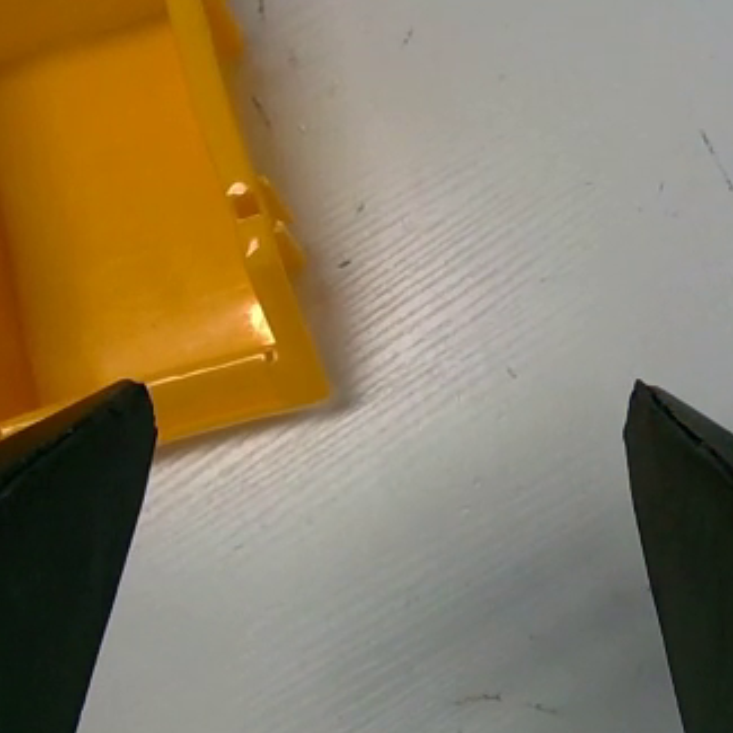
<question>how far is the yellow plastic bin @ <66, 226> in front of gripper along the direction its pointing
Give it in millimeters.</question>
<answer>~156 millimeters</answer>
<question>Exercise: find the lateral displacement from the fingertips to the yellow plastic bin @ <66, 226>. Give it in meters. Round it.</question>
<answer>left by 0.13 meters</answer>
